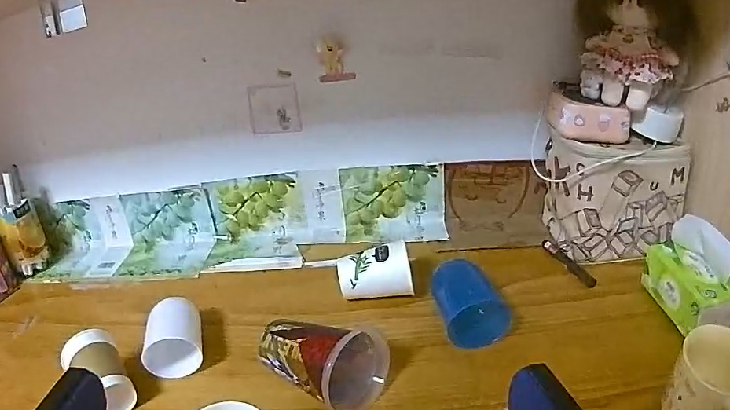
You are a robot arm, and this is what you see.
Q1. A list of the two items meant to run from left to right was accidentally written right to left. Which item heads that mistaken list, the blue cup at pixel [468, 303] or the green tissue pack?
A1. The green tissue pack.

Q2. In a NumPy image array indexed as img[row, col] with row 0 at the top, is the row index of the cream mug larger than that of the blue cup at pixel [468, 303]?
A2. Yes.

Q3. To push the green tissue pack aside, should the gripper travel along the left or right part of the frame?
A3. Right.

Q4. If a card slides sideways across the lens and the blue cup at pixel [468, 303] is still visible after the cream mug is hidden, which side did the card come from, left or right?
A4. Right.

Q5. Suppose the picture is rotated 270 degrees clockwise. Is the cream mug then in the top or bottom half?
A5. Top.

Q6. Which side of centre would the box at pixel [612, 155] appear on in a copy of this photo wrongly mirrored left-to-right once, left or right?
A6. Left.

